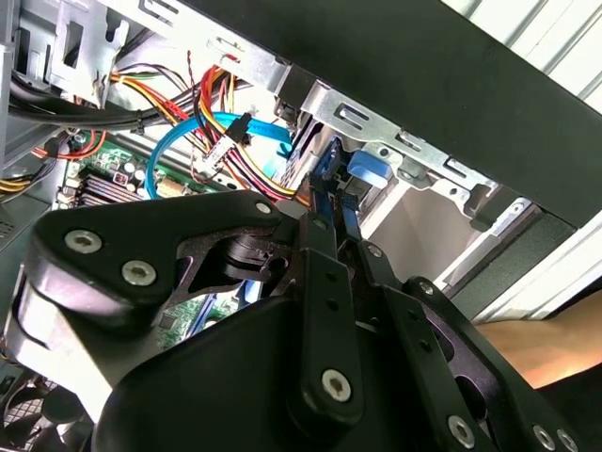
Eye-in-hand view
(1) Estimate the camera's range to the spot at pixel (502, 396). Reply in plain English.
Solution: Close to 3.4 inches.
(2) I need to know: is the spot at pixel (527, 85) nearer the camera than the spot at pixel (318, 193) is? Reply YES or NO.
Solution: YES.
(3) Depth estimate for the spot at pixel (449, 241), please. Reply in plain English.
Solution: About 7.7 inches.
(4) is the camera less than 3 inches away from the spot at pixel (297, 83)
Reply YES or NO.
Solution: NO.
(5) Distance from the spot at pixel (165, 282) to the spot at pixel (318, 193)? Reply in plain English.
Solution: That's roughly 3.7 inches.
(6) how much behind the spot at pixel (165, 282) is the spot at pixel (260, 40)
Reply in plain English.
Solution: Close to 1.8 inches.
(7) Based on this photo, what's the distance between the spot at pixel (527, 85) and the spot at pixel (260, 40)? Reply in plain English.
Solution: Straight line: 3.5 inches.
